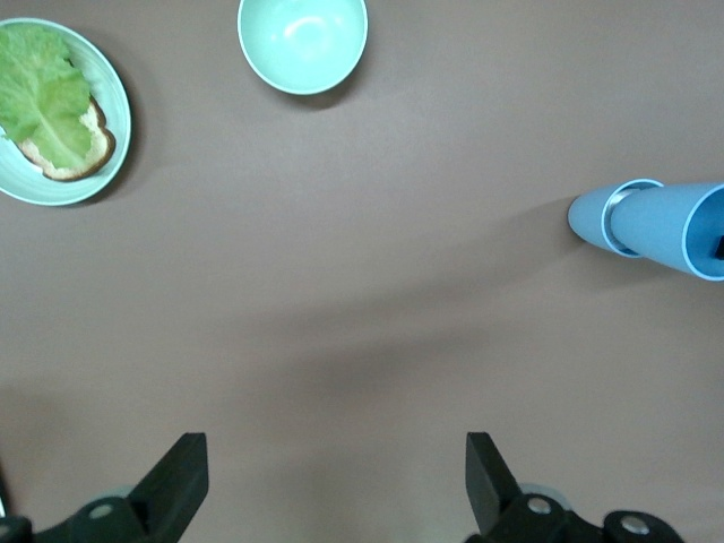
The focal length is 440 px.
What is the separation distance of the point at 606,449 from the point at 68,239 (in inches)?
29.72

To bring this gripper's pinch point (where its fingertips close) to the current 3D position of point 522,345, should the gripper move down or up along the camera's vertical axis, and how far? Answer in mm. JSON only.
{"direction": "down", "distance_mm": 27}

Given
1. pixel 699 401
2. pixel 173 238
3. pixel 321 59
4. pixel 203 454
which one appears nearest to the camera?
pixel 203 454

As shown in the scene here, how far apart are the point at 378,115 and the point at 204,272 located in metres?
0.28

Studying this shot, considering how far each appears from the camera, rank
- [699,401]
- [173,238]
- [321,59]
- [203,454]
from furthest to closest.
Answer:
[699,401], [173,238], [321,59], [203,454]

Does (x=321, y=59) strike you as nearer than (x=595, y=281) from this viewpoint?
Yes

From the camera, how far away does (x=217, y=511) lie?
610mm

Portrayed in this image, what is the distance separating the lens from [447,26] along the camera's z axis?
496 mm

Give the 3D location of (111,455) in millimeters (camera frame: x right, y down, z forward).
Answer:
(-347, 244, 593)

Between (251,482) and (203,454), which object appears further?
(251,482)

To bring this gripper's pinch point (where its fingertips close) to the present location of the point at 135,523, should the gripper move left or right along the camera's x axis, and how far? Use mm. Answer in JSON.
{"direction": "left", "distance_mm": 42}

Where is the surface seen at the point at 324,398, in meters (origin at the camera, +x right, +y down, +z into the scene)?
(-0.055, 0.161, 0.579)

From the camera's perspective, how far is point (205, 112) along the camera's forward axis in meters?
0.51

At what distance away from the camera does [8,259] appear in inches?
21.33

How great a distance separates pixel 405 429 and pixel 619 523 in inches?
20.20

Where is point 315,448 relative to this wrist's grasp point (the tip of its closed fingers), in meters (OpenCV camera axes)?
(-0.058, 0.171, 0.428)

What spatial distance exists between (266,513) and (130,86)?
1.898 feet

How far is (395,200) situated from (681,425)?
1.619 ft

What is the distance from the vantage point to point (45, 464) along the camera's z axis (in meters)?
0.59

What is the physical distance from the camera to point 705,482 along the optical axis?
60.5 cm

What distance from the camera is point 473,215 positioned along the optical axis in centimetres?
53.5

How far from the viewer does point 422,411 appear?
582 mm

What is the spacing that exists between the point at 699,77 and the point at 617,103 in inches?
3.83

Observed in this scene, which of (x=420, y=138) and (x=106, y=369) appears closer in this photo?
(x=420, y=138)

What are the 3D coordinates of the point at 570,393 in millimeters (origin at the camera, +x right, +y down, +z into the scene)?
(272, 155, 579)

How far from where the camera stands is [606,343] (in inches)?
22.30

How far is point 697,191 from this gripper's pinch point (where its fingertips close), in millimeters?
345
